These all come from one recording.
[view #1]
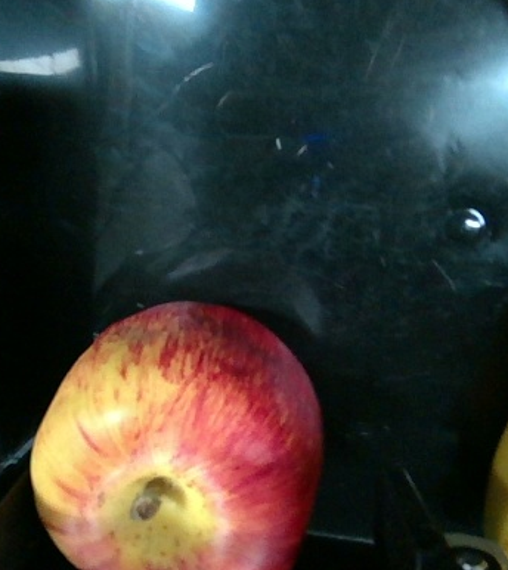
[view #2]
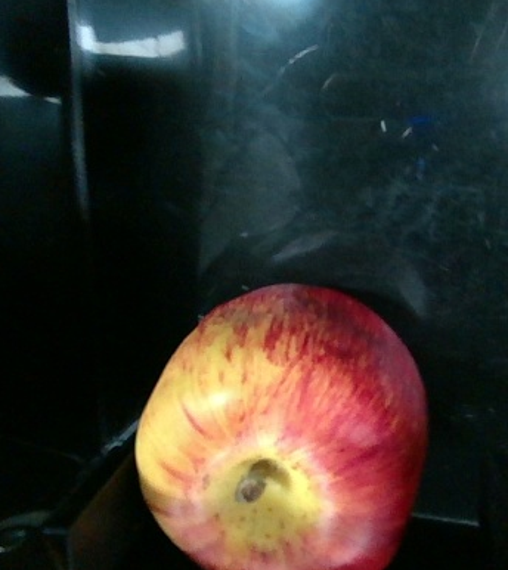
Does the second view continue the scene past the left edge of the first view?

Yes

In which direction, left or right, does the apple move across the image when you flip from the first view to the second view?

Right

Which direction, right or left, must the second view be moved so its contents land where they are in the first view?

Left

